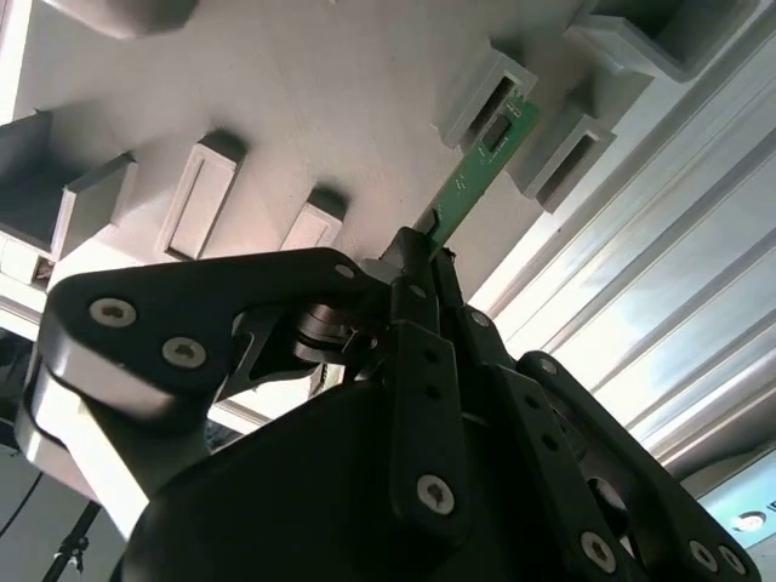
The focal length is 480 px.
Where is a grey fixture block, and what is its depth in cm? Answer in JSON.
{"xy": [491, 69], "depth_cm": 15.8}
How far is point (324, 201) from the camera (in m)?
0.20
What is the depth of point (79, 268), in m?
0.23
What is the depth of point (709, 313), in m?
0.24
